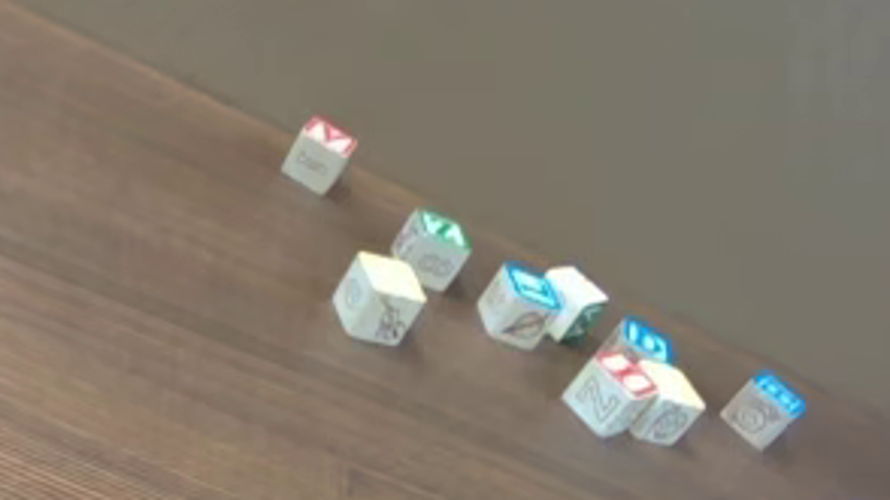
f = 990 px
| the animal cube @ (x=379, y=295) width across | 4 centimeters. |
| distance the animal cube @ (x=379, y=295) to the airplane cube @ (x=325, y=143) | 13 centimeters. |
